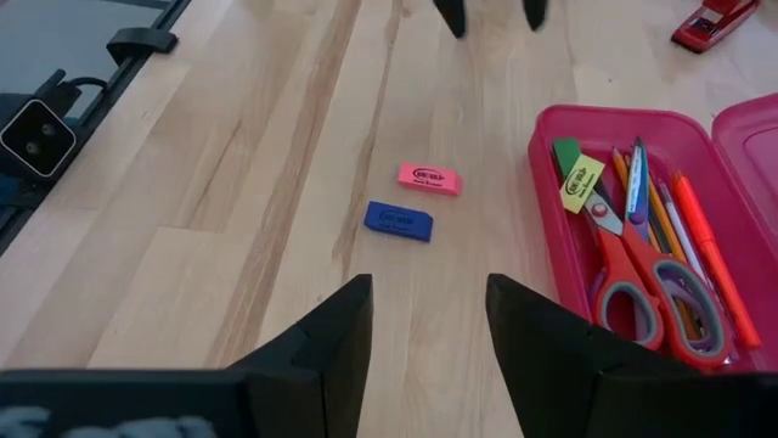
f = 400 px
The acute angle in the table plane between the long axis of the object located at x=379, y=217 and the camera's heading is 82°.
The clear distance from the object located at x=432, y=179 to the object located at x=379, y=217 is 0.023 meters.
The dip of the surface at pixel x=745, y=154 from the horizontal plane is 11°.
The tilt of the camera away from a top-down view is 32°.
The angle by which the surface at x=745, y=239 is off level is 72°.
